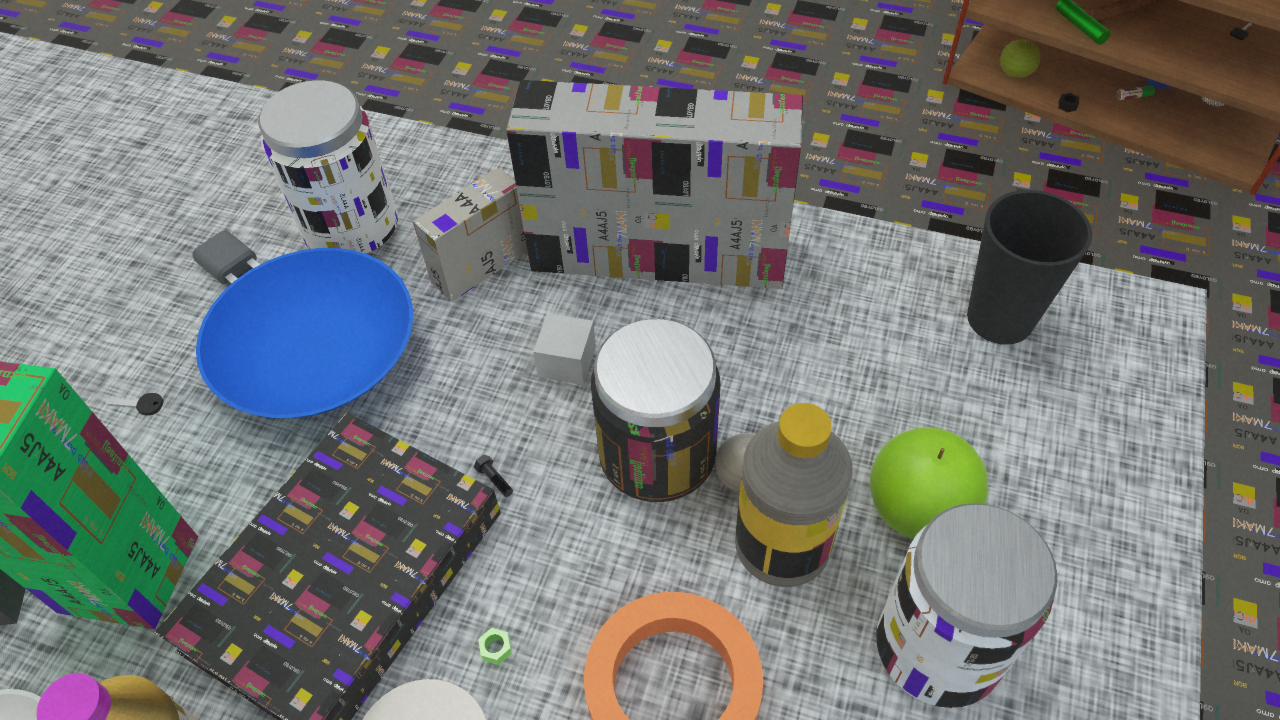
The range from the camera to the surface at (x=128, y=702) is 0.530 metres.
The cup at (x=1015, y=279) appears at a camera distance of 0.737 metres.
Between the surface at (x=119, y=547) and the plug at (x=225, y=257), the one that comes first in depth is the surface at (x=119, y=547).
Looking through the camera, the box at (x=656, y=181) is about 0.764 metres away.
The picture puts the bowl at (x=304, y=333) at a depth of 0.829 metres.
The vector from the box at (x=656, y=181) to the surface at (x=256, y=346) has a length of 0.348 metres.
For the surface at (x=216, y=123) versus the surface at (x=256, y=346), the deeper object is the surface at (x=216, y=123).
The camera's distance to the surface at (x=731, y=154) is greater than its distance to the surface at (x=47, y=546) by 0.145 metres.
